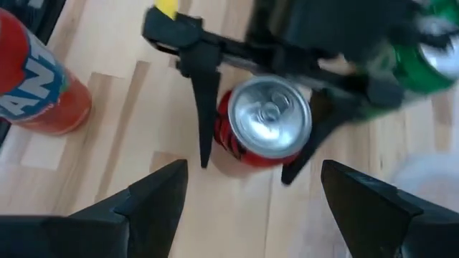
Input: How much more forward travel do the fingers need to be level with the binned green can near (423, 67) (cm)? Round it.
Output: 9
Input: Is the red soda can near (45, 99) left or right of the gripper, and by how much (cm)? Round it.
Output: 15 to the left
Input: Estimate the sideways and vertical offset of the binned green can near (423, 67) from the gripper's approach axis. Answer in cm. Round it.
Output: 14 to the right; 4 up
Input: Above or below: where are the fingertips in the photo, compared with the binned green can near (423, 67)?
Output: Below
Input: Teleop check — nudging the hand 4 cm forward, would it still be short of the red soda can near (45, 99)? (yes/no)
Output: Yes
